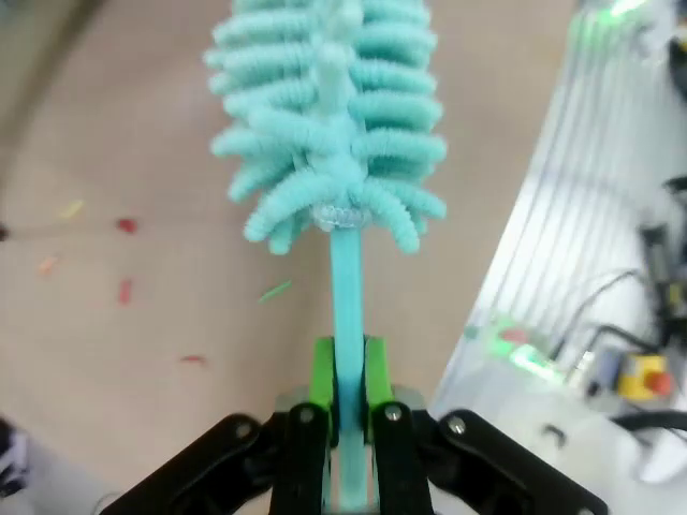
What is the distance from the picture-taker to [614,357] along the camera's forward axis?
1.733ft

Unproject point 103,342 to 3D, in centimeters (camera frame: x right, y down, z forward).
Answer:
(-20.4, 6.7, 28.0)

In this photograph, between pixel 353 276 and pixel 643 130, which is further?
pixel 643 130

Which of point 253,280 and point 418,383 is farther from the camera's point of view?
point 418,383

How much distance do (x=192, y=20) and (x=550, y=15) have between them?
384mm

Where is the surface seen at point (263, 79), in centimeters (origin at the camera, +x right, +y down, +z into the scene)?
(-2.3, -5.1, 9.8)

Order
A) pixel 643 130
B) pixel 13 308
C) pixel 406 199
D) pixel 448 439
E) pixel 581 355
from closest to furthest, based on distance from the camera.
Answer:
1. pixel 448 439
2. pixel 406 199
3. pixel 13 308
4. pixel 581 355
5. pixel 643 130

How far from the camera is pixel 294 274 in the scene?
305 mm

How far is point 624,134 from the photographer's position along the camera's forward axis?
0.530 meters

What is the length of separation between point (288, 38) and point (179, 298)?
247mm

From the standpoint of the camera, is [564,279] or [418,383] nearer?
[418,383]

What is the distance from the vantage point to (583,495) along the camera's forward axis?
0.221 feet

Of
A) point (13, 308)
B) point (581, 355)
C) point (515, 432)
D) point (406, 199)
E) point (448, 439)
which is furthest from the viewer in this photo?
point (581, 355)

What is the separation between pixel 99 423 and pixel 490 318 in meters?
0.469

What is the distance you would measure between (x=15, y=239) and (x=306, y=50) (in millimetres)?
334

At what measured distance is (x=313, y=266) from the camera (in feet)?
1.009

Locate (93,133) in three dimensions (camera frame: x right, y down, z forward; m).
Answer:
(-0.214, -0.110, 0.269)

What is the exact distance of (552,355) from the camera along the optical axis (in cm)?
47.7

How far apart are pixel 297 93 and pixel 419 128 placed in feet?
0.117

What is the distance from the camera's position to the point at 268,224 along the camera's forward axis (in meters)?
0.104

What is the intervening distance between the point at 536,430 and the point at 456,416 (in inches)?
12.55

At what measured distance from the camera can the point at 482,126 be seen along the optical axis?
329 mm

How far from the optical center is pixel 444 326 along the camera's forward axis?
32.9 centimetres
